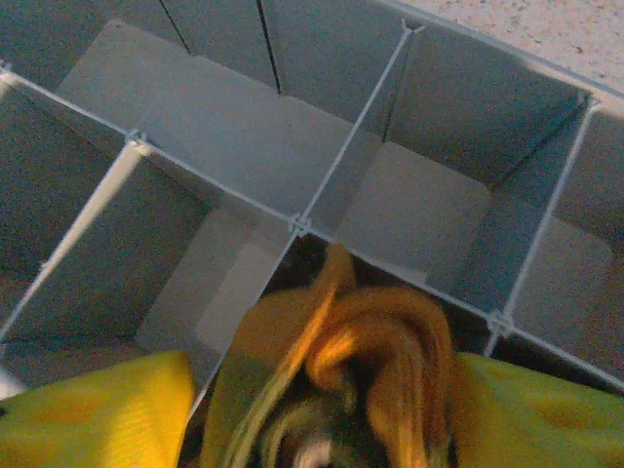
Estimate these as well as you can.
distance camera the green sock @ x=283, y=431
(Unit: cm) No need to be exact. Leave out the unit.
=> 7
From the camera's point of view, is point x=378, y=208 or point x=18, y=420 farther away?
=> point x=378, y=208
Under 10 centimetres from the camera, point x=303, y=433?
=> yep
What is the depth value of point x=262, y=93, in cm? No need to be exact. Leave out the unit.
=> 21
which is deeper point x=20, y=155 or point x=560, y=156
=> point x=20, y=155
